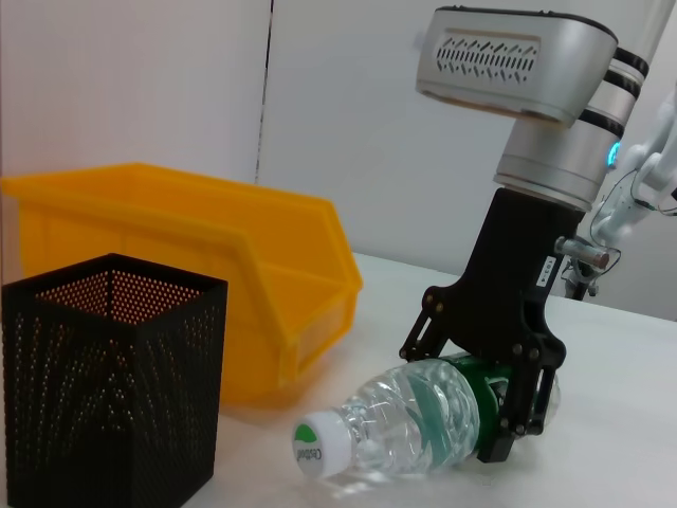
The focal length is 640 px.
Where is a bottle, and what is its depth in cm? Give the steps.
Location: (413, 420)
Edge pixels: (393, 368), (413, 473)
Apparent size = sqrt((413 - 393)^2 + (473 - 368)^2) = 107 px
Real size ≈ 5.7 cm
Depth = focal length * real size / apparent size = 640 * 5.7 / 107 = 34.1 cm
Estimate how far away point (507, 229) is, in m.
0.372
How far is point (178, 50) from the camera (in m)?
0.640
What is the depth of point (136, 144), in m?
0.612
